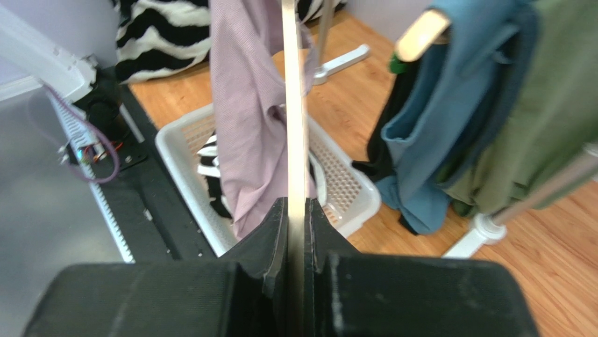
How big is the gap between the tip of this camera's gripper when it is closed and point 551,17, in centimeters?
28.2

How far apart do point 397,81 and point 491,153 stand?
170 millimetres

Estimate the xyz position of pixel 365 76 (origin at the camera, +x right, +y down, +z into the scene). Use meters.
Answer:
(0.190, -0.247, 0.816)

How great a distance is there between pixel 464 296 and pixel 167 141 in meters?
0.572

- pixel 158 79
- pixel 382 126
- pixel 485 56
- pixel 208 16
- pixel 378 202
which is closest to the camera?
pixel 485 56

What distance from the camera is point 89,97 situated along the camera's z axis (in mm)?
524

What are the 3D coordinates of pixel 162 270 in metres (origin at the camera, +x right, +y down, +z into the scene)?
(-0.015, 0.011, 0.034)

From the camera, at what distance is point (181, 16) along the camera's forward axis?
2.247 feet

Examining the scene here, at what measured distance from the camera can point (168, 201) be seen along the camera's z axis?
0.578 m

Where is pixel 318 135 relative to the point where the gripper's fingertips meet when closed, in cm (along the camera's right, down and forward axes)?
(4.4, -7.6, 40.7)

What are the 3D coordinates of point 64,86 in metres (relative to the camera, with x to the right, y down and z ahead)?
(-0.383, -0.134, 0.494)

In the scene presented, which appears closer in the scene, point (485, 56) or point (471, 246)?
point (485, 56)

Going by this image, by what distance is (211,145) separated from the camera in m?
0.531

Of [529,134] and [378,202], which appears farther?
[378,202]

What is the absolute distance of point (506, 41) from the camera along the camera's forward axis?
0.280 metres

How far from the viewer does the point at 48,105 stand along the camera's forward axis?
0.701m

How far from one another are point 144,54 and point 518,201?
82.8 cm

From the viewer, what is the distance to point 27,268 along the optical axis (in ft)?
1.634

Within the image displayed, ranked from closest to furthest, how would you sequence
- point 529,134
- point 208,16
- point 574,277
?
point 529,134 → point 574,277 → point 208,16

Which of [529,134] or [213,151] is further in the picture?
[213,151]

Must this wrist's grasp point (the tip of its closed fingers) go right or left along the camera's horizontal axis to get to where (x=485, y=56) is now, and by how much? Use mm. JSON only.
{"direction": "right", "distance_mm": 188}

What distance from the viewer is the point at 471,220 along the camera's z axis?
57.5 cm

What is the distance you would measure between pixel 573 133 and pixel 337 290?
49.1 centimetres

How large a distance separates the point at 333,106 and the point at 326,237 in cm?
68.5

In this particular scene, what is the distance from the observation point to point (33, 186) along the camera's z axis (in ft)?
1.907

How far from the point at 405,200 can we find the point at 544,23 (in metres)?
0.335

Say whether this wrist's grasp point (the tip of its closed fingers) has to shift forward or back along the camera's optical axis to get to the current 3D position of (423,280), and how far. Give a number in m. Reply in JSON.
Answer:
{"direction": "back", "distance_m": 0.117}
